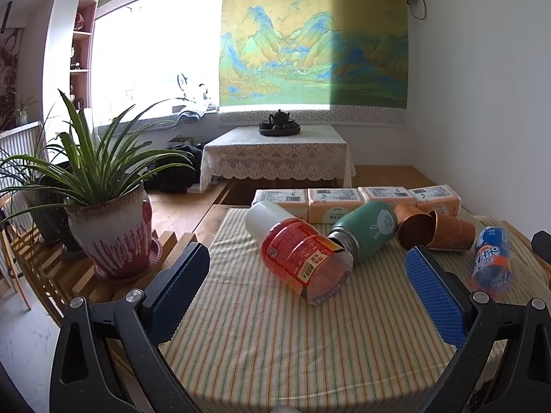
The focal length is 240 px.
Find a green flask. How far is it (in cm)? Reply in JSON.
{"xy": [365, 229], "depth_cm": 32.5}
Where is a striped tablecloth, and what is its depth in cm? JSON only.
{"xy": [268, 336], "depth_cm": 21.9}
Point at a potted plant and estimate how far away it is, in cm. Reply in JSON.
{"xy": [109, 220], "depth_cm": 23.5}
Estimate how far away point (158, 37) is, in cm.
201.6
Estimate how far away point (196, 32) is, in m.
2.050
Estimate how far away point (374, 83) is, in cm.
166.5
